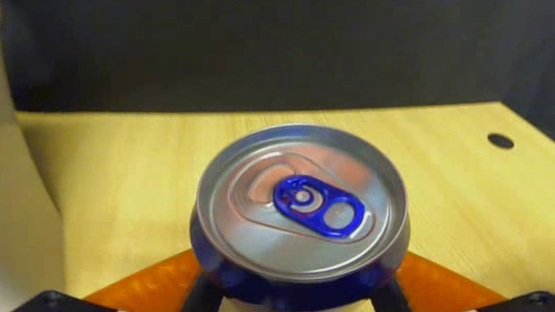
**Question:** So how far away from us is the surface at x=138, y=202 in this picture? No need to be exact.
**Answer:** about 30 centimetres

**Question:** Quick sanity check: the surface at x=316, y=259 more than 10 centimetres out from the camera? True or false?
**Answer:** false

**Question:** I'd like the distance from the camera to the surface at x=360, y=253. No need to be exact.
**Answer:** about 8 centimetres

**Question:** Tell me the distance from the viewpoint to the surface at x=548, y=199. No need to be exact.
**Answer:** about 32 centimetres

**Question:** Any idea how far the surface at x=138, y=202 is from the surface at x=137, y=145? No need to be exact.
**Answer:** about 10 centimetres

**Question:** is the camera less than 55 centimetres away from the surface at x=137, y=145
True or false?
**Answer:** true

